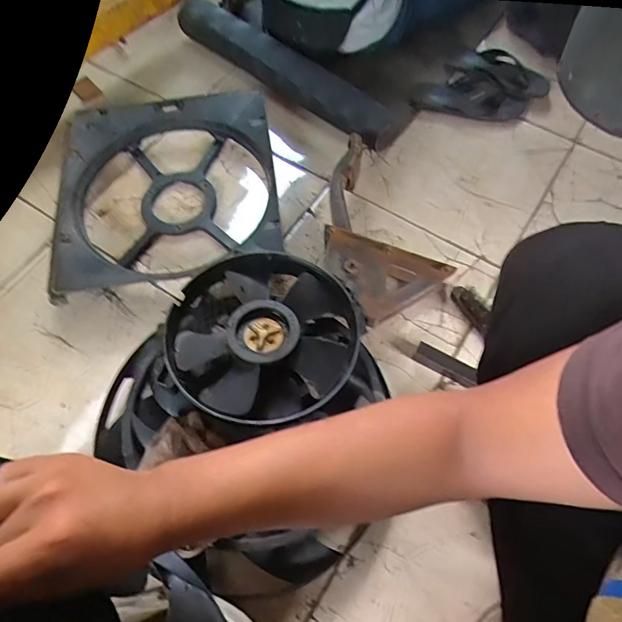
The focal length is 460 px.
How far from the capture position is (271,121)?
3.676 ft

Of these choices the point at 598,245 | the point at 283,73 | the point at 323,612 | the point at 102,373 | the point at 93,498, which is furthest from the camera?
the point at 283,73

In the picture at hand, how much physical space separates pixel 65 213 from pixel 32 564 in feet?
2.458

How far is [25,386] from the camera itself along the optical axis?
79.1 cm

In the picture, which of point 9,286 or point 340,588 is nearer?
point 340,588

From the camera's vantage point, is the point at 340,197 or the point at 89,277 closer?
the point at 89,277

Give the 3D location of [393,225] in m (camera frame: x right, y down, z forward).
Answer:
(0.168, -0.174, 0.929)

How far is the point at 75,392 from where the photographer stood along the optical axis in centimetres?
79.0

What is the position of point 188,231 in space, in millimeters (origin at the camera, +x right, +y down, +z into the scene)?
(-245, -160, 917)

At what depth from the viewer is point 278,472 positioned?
355mm

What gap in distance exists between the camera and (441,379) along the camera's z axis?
0.793m

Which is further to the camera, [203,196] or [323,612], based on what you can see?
[203,196]

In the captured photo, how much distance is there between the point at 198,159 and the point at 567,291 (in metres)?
0.815

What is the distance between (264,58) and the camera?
1.010 metres

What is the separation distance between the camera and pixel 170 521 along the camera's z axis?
1.073 ft

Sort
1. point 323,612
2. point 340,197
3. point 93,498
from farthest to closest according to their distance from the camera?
point 340,197
point 323,612
point 93,498

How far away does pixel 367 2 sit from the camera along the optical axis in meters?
1.093

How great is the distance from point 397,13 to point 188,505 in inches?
49.94

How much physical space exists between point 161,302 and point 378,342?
0.414 metres

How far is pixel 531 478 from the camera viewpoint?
1.052 feet

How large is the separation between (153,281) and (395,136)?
600 mm

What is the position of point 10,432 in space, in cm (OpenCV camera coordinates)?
(-49.7, 20.1, 75.6)

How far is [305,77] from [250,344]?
624mm
